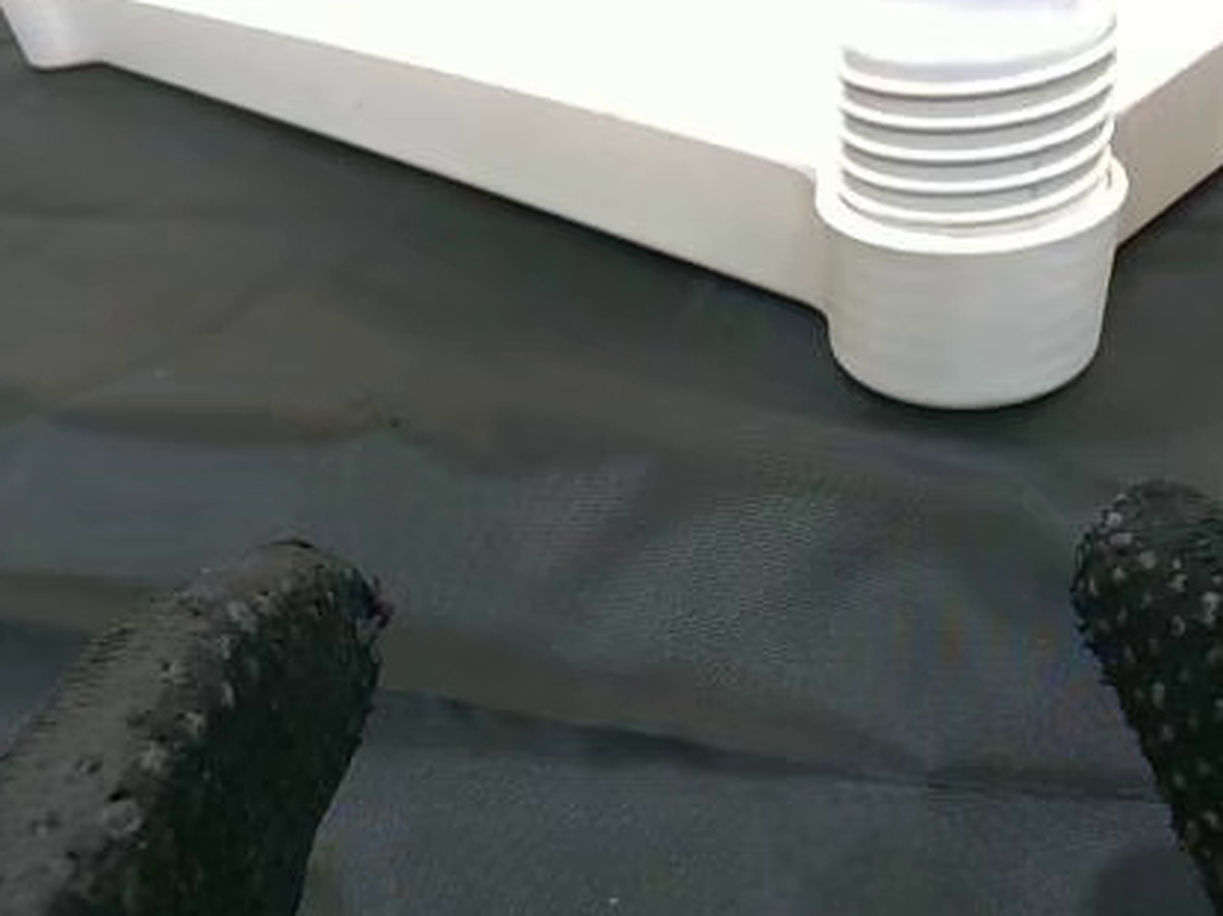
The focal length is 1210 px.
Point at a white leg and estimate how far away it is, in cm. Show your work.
Position in the image: (971, 195)
Endpoints: (841, 86), (1109, 86)
Apparent size = 1109 - 841 = 268 px
True size ≈ 4.2 cm
Distance from the camera = focal length · true size / apparent size = 1210 · 4.2 / 268 = 19.0 cm
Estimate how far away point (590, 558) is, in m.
0.19
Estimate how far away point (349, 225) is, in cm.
32.8
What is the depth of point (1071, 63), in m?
0.19
